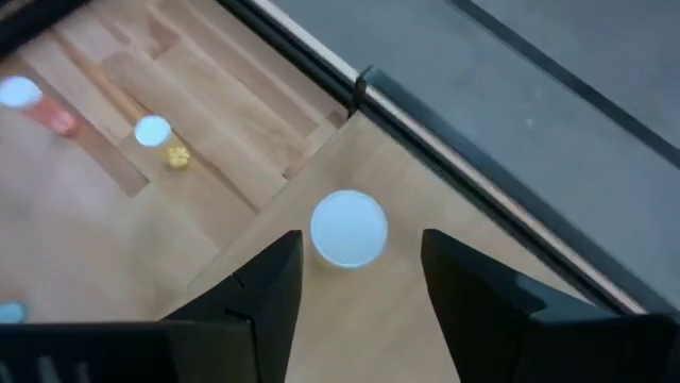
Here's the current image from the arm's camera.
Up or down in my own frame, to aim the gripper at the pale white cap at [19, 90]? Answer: Up
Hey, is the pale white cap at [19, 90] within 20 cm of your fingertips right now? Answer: No
